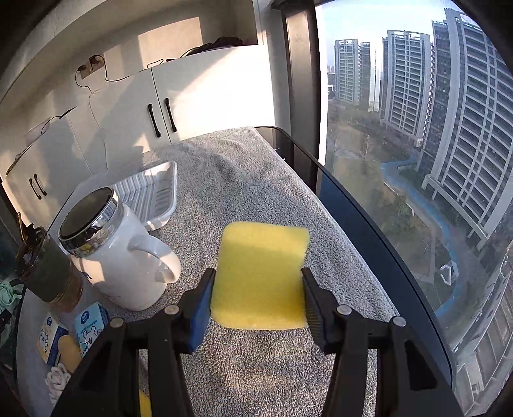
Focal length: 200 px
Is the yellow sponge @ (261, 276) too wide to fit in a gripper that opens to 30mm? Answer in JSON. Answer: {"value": true}
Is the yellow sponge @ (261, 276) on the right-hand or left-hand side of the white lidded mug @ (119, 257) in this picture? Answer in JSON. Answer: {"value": "right"}
